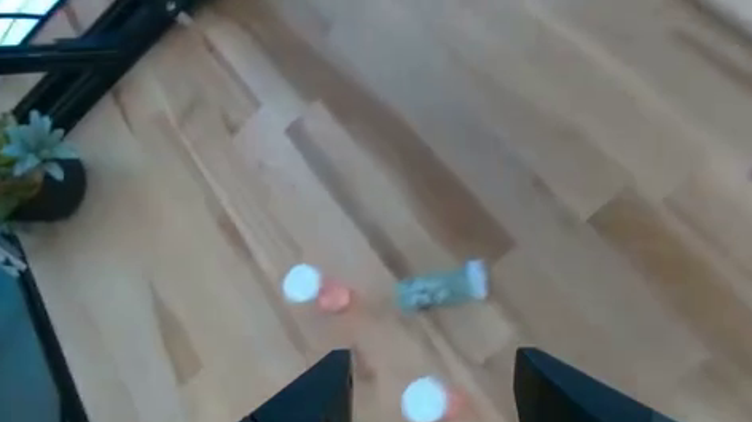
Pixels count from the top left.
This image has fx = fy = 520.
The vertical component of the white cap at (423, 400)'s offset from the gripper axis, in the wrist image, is 0.121 m down.
